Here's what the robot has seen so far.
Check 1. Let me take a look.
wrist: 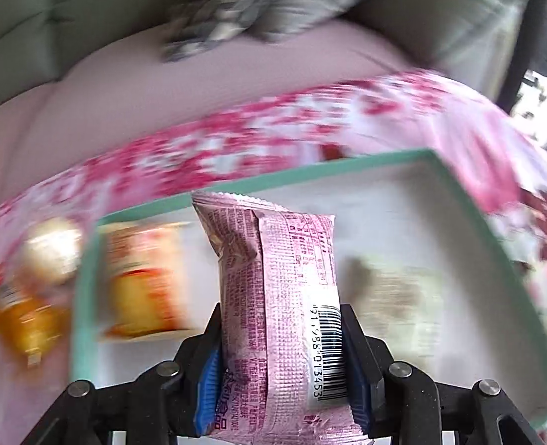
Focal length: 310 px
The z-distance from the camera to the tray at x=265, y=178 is 233 millimetres.
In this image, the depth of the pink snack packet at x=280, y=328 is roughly 88 millimetres.
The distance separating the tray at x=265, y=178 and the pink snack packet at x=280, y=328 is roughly 159 millimetres.
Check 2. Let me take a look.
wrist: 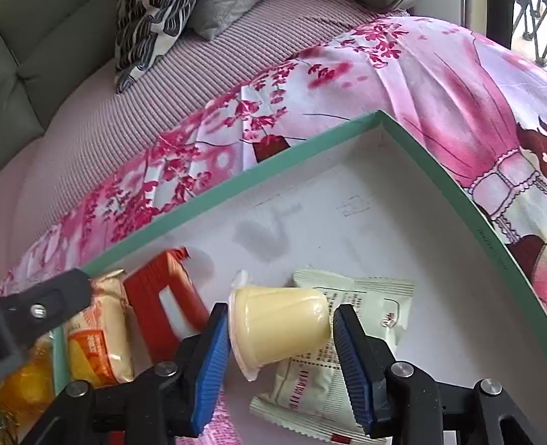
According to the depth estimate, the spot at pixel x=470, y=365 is 116 millimetres from the camera.
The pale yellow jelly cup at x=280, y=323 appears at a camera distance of 116 millimetres.
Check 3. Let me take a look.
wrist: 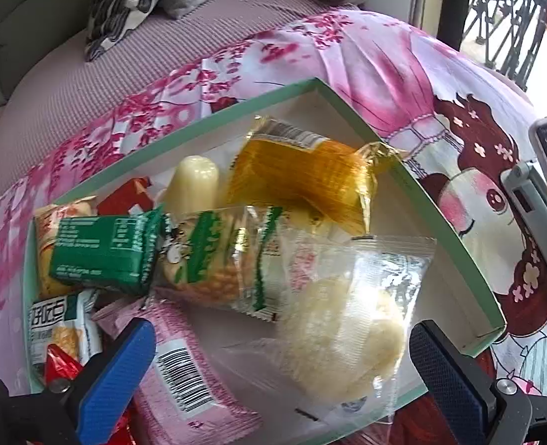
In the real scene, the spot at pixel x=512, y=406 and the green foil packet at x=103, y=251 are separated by 197 millimetres, point to point.
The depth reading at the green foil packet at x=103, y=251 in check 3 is 159 millimetres.
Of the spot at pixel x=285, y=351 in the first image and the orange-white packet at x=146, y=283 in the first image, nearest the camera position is the spot at pixel x=285, y=351 in the first image.
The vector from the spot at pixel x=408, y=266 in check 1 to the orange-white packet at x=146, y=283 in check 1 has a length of 178 millimetres.
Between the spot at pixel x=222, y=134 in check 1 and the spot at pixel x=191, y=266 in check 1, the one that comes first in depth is the spot at pixel x=191, y=266 in check 1.
